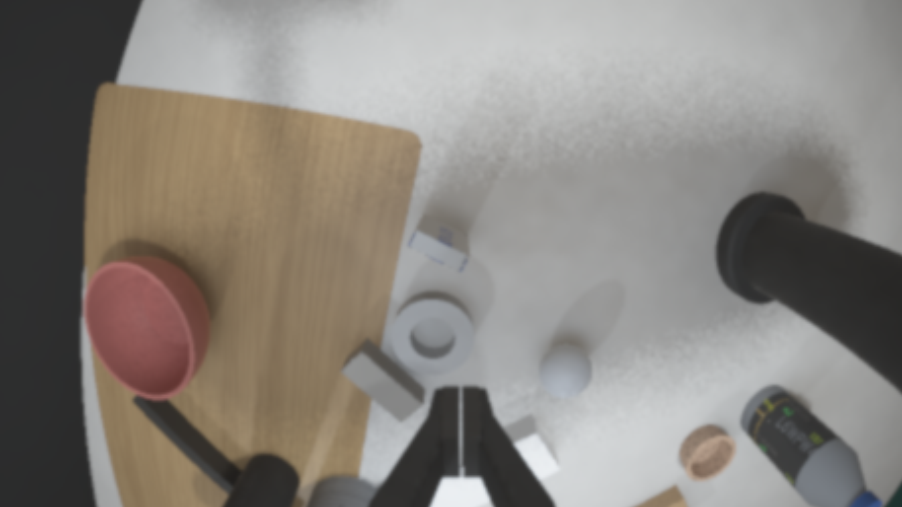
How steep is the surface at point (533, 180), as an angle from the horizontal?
0°.

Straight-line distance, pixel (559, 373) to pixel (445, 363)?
3.2 inches.

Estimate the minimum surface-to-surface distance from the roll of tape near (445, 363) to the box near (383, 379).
0.5 inches.

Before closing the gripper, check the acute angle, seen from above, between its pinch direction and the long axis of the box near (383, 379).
46°.

